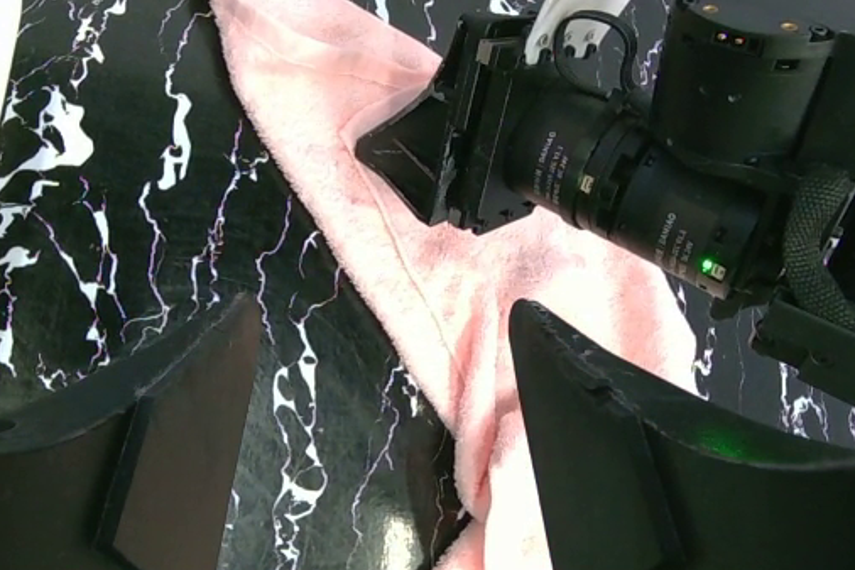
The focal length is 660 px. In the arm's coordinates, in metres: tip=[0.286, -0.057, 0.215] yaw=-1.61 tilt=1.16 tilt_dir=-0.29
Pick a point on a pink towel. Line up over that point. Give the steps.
Pink towel: at (320, 70)
Going straight down, the gripper lands at: (178, 350)
Gap right in the picture ~ 0.060 m
Gap up in the picture ~ 0.156 m
Picture right, in the arm's axes = (cos(yaw), sin(yaw)) = (cos(-1.61), sin(-1.61)) = (-0.039, -0.999)
Picture up, in the arm's axes = (-sin(yaw), cos(yaw)) = (0.999, -0.039)
Move = gap right * picture right + gap up * picture up = 0.060 * (-0.039, -0.999) + 0.156 * (0.999, -0.039) = (0.154, -0.066) m
New position = tip + move = (0.286, -0.057) + (0.154, -0.066) = (0.440, -0.123) m
Distance to move = sqrt(0.154**2 + (-0.066)**2) = 0.168 m
Already lined up (within 0.02 m)? 0.168 >= 0.02, so no
